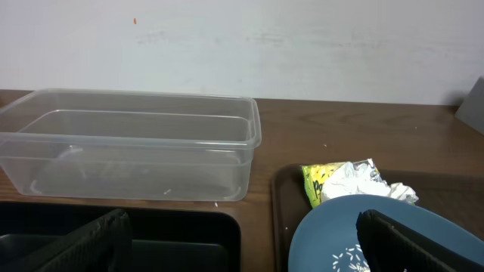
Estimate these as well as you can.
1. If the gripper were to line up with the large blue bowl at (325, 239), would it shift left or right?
right
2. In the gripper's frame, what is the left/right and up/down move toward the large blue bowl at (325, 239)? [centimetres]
right 8.6, down 13.8
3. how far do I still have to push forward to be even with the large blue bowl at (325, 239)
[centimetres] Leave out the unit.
11.3
